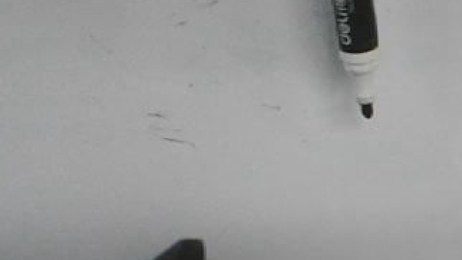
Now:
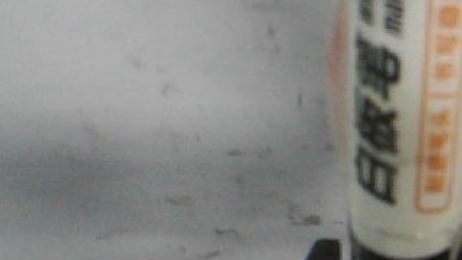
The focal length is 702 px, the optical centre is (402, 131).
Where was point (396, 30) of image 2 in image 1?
moved
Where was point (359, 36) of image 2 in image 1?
moved
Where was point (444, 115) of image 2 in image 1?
moved
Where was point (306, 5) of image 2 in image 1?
out of view
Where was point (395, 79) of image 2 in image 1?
moved
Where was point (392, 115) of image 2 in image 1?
moved
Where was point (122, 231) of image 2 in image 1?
out of view
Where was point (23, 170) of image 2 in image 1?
out of view
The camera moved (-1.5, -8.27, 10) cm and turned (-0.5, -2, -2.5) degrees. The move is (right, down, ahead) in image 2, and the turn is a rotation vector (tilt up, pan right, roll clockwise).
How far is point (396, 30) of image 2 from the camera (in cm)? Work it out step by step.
Same point in image 1: it moved, so can't triangulate
Estimated depth ≈ 7.8 cm
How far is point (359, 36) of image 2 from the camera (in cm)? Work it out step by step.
Same point in image 1: it moved, so can't triangulate
Estimated depth ≈ 8.1 cm
